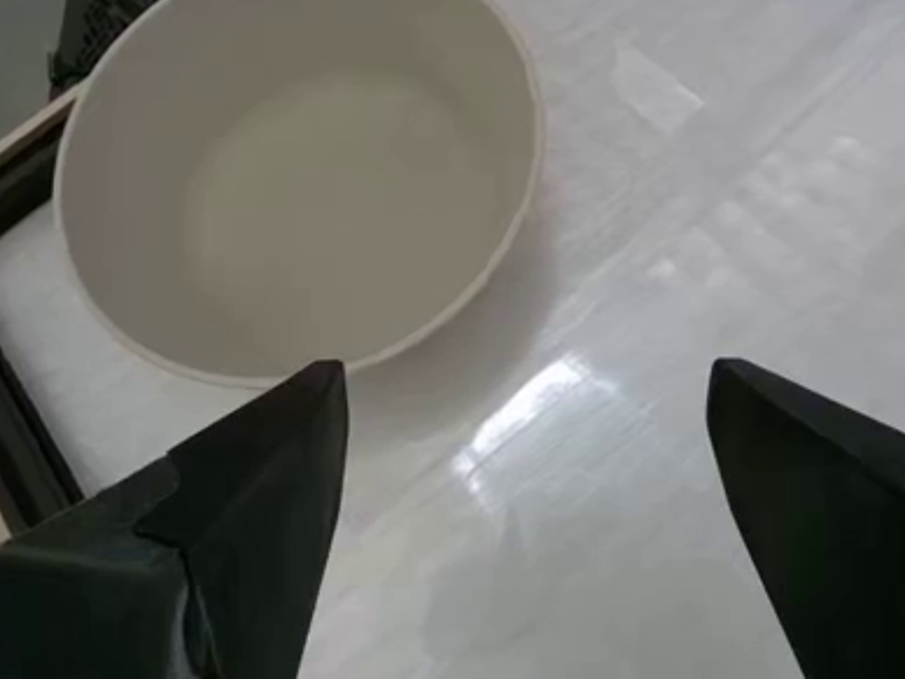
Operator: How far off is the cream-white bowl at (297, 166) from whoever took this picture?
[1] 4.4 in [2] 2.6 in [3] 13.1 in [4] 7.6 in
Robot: [3] 13.1 in
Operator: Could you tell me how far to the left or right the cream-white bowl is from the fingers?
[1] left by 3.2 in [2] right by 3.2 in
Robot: [1] left by 3.2 in
